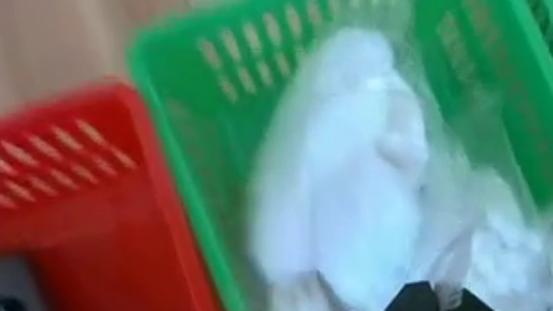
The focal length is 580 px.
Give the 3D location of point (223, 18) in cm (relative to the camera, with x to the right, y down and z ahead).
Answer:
(-1.4, -3.9, 17.7)

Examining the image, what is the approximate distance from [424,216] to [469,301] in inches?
1.98

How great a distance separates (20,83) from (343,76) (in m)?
0.136

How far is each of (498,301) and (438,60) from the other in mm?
117

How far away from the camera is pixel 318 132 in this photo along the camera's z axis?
0.151 m

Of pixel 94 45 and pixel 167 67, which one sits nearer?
pixel 167 67

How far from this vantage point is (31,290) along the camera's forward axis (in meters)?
0.202

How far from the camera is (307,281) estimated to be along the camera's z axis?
148mm

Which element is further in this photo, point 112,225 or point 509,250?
point 112,225

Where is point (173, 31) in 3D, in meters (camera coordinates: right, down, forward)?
(-0.028, -0.034, 0.175)

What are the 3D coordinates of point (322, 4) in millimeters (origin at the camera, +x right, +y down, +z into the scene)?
(15, -47, 186)

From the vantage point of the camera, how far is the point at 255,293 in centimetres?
16.3

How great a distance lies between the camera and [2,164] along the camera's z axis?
19.1cm

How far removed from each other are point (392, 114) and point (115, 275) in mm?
124

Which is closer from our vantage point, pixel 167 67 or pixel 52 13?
pixel 167 67

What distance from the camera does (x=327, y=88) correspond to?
15.5 cm

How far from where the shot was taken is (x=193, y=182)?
0.167 meters

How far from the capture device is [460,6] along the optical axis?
0.640 feet

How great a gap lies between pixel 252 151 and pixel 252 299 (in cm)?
7.3

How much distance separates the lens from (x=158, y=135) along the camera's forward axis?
0.557 feet

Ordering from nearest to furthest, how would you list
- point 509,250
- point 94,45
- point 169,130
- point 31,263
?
point 509,250
point 169,130
point 31,263
point 94,45

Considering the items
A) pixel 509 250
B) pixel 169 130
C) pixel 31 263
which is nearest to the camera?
pixel 509 250
